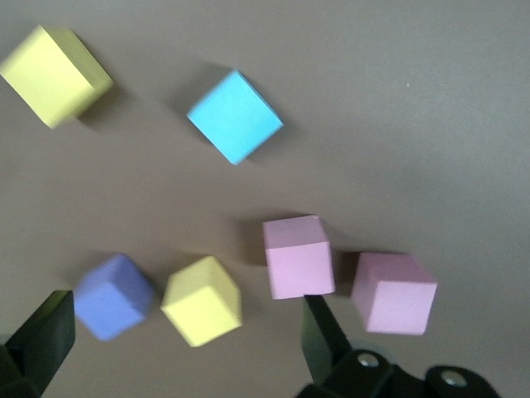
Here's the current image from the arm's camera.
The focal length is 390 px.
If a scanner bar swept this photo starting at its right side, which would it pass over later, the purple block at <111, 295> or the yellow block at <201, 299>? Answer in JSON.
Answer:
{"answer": "the purple block"}
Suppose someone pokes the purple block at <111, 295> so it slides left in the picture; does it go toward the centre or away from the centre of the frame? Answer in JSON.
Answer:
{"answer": "away from the centre"}
